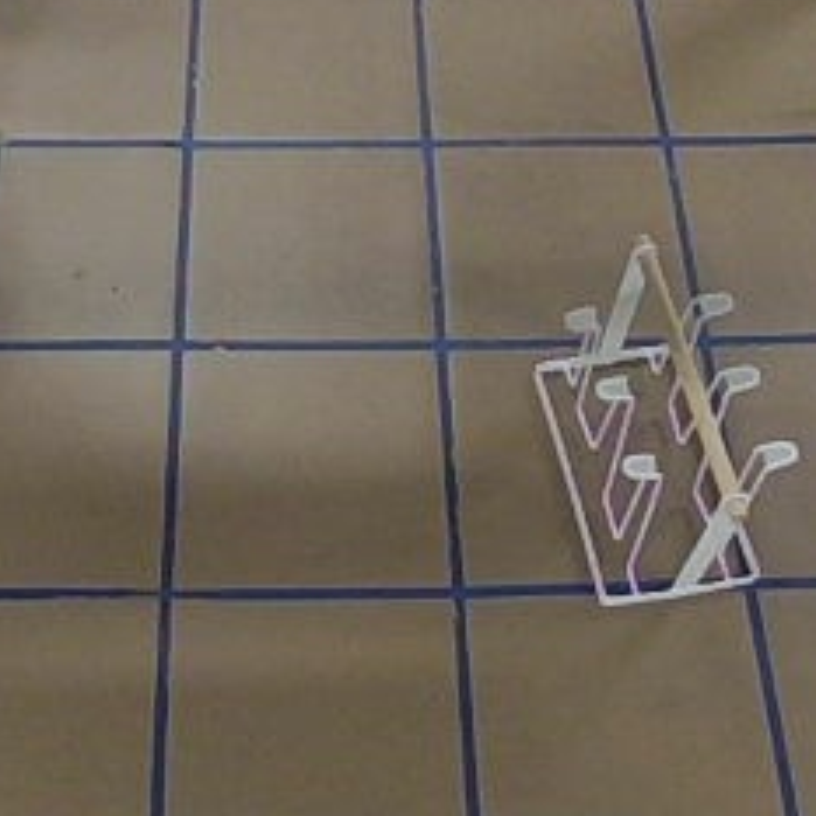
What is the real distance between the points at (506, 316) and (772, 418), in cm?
25.2
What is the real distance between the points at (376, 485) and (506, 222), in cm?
31.2
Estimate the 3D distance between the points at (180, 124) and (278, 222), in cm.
15.7
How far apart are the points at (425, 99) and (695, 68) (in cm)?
28.9
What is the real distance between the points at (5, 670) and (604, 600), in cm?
49.0
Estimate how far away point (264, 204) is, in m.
1.263
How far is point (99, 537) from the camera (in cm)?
108.9
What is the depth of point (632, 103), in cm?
131.8
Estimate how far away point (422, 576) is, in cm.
106.8
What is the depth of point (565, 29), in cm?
137.2
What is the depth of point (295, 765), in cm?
99.5
